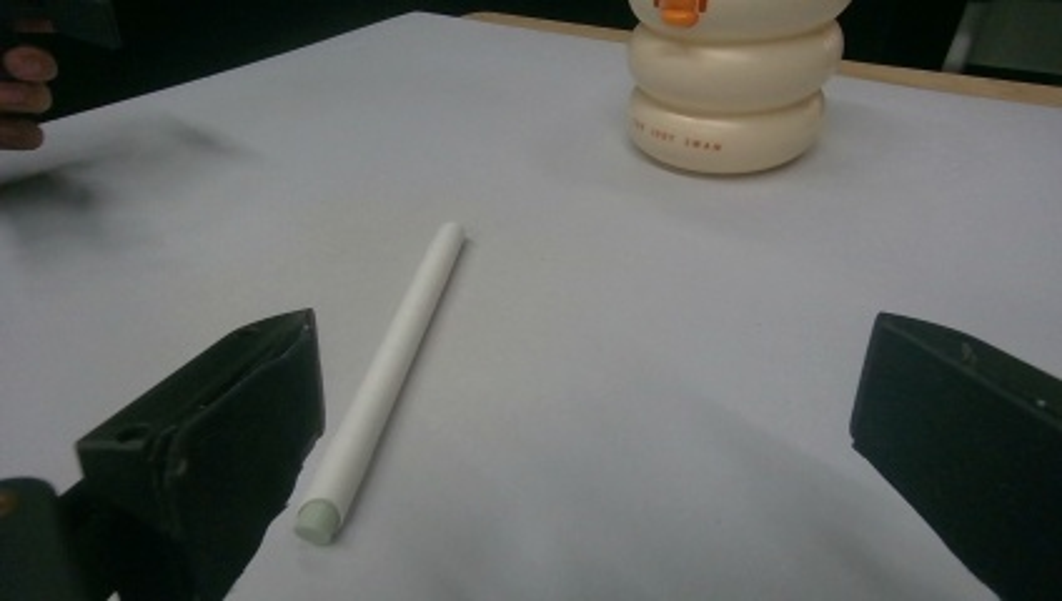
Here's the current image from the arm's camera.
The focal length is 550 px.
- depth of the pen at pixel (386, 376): 0.18 m.
